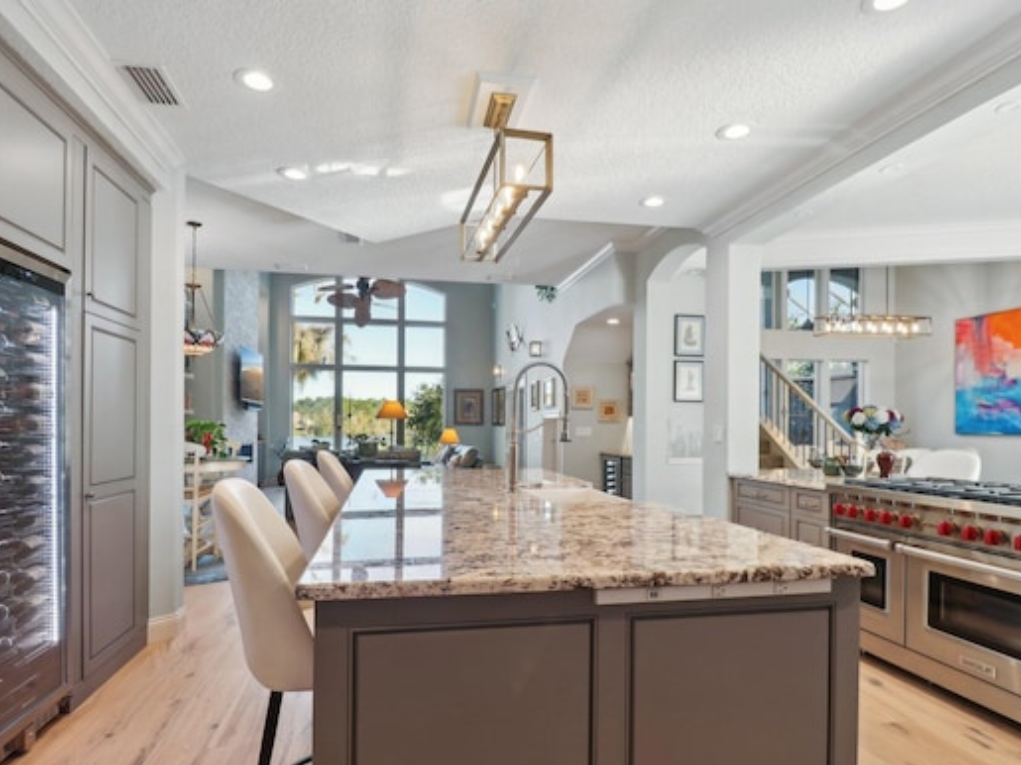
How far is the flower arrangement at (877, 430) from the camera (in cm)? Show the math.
Edges: (843, 420), (903, 420)
True size: about 34.0 cm
Size in the image = 903 - 843 = 60 px
Focal length: about 610 px
Distance = focal length * true size / size in the image = 610 * 34.0 / 60 = 345.7 cm
